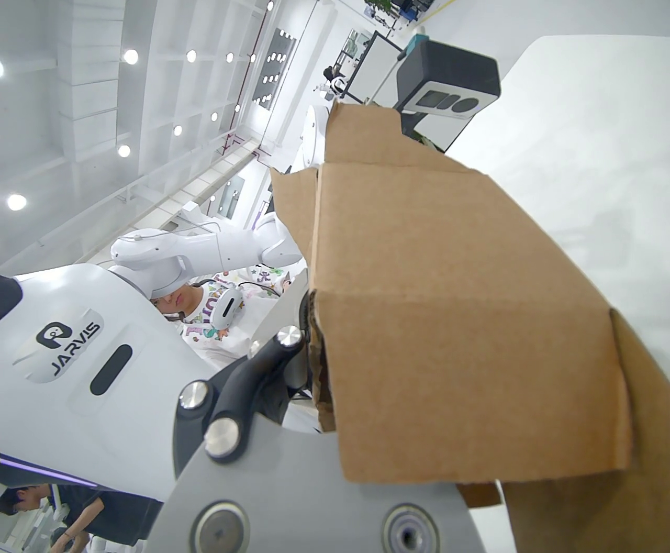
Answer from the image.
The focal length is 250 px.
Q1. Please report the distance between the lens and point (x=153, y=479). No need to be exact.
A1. 1 foot

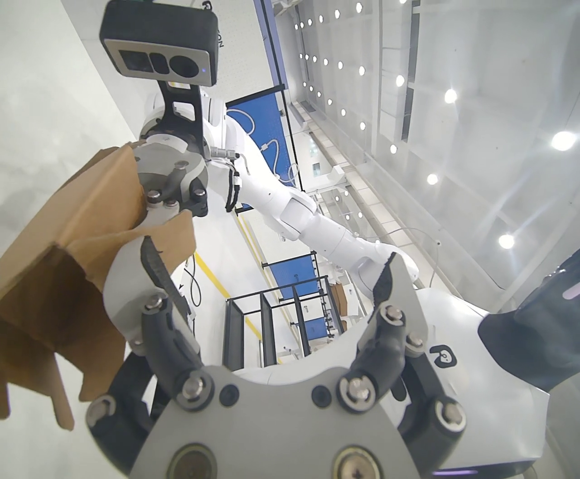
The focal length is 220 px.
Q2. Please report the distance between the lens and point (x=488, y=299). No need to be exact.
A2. 12 feet

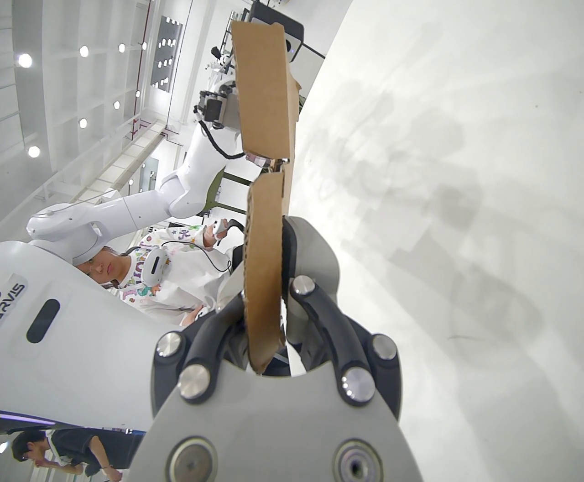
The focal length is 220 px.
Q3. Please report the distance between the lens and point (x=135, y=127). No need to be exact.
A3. 18 feet

